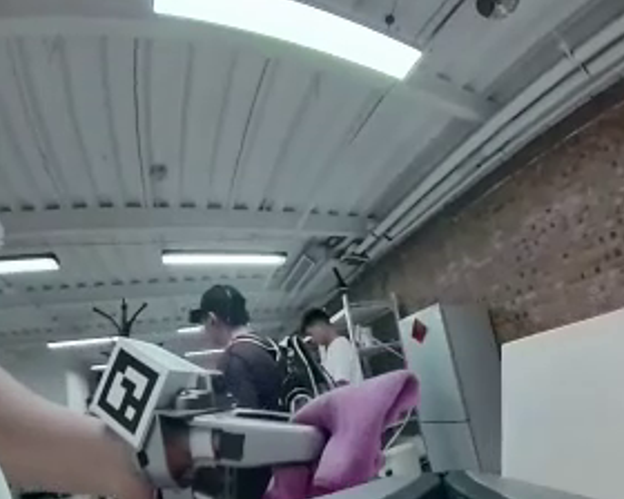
**depth check: point column 183, row 170 vs point column 295, row 188, which is farther**
point column 295, row 188

**Tell which is farther away: point column 524, row 270 or point column 620, row 38.**
point column 524, row 270

**Compared with point column 395, row 159, is point column 315, row 81 closer to the camera? (Y/N)**
Y.

**What's the z-distance of point column 602, row 14 from the camera? I need it in m. Leave out the unit.**
1.39

**distance point column 183, row 170 and point column 602, row 14
I need it in m. Leave out the unit.**
3.13

